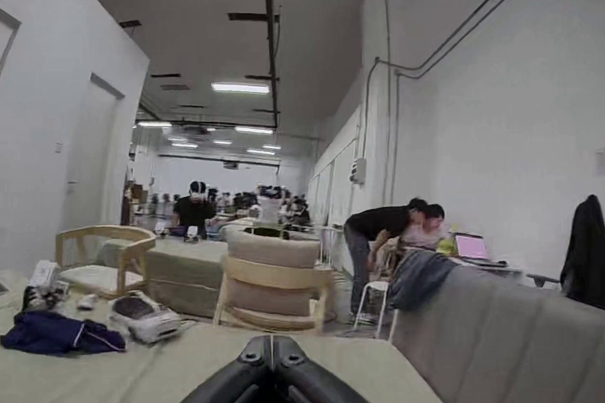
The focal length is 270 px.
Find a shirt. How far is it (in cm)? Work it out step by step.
Pixel: (371, 222)
Edges: (350, 228), (409, 218)
Span in pixels = sqrt((409 - 350)^2 + (228 - 218)^2) = 60 px
Real span ≈ 58.6 cm
Depth = focal length * real span / span in pixels = 270 * 58.6 / 60 = 263.7 cm
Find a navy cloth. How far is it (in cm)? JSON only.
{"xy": [57, 335], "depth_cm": 56.5}
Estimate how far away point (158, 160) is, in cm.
755.7
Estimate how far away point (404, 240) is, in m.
2.649
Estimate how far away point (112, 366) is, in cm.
58.8
